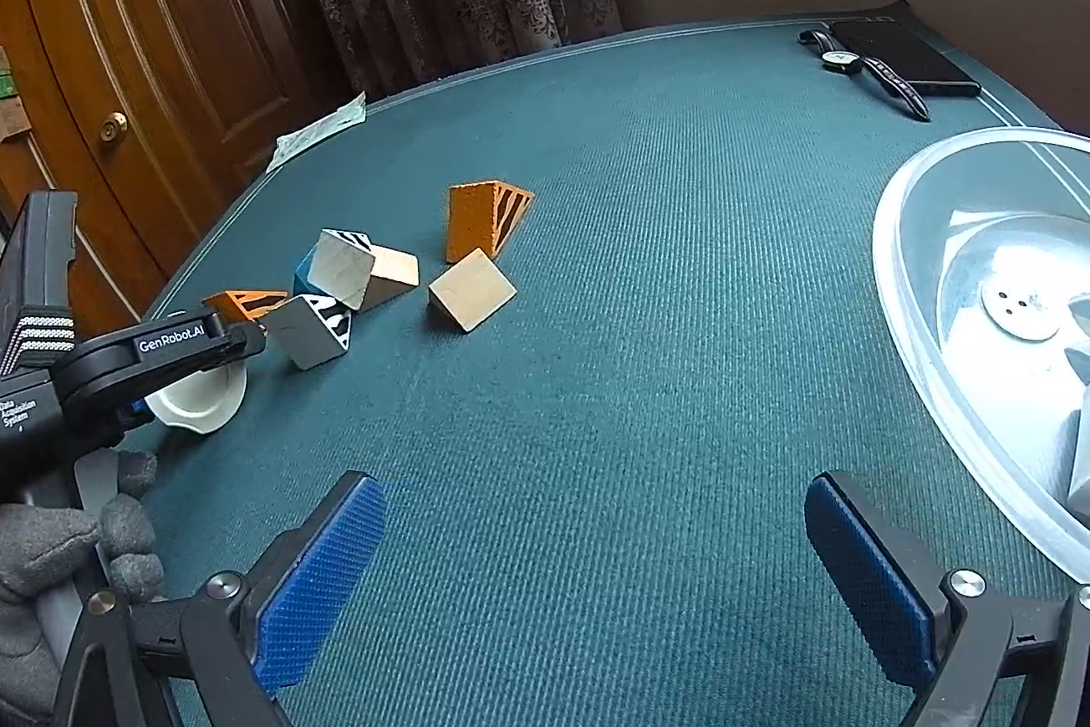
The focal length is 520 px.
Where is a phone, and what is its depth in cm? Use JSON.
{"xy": [885, 40], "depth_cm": 33.3}
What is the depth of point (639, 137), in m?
0.307
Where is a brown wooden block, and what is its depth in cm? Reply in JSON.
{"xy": [486, 214], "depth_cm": 25.1}
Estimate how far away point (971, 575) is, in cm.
6.2
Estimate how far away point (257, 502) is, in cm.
17.9
